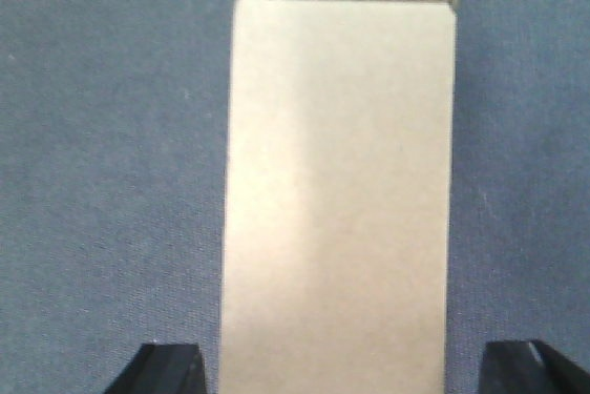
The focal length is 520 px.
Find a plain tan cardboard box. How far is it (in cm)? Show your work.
Pixel: (332, 384)
Opposite edges: (225, 250), (445, 257)
Apparent size = √((445 − 225)² + (257 − 250)²) = 220 px
Actual size ≈ 5.4 cm
Distance from the camera = focal length × actual size ÷ apparent size = 520 × 5.4 ÷ 220 = 12.8 cm
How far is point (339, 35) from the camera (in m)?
0.129
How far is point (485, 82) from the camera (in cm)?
27.8
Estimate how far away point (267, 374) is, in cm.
12.5
